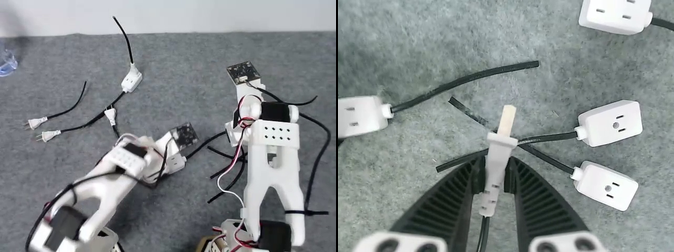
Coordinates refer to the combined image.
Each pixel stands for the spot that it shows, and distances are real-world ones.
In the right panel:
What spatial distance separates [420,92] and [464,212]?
0.458ft

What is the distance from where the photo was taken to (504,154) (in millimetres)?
125

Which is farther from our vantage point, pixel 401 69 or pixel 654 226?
pixel 654 226

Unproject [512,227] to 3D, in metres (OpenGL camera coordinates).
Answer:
(0.002, -0.100, -0.234)

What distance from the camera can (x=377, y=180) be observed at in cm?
21.7

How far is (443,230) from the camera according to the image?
0.268ft

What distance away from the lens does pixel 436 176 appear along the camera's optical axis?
0.720 feet

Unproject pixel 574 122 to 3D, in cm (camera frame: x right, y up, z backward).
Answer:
(5.9, 0.3, -22.0)

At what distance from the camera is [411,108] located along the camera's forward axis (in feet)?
0.677

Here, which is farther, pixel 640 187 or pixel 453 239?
pixel 640 187

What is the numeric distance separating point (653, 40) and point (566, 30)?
0.080 meters

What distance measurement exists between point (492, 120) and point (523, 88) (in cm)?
4.0

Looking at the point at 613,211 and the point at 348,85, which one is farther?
the point at 613,211

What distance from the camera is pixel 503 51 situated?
7.99 inches

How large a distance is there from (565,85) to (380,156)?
7.01 inches

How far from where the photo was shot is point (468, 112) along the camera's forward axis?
21.0 centimetres

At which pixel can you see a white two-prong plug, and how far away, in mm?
(495, 155), 125 mm

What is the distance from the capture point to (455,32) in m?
0.197
